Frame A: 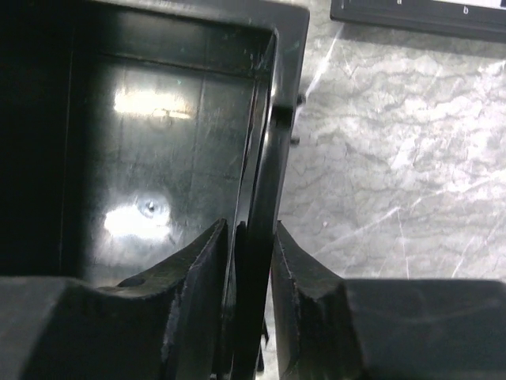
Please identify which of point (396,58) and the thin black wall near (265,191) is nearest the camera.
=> thin black wall near (265,191)
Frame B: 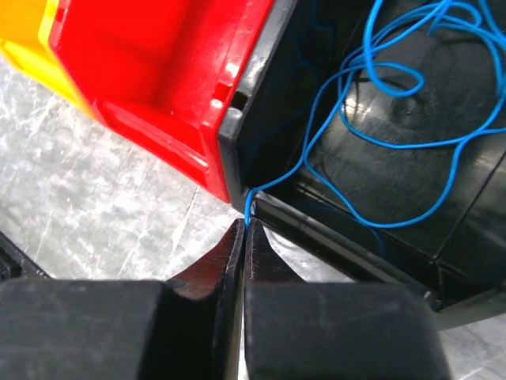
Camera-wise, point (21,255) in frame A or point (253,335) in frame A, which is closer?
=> point (253,335) in frame A
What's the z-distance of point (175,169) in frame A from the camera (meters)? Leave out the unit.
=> 0.175
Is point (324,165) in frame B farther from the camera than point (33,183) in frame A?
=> yes
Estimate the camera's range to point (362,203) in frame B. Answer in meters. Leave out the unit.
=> 0.179
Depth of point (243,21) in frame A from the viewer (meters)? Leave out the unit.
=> 0.095
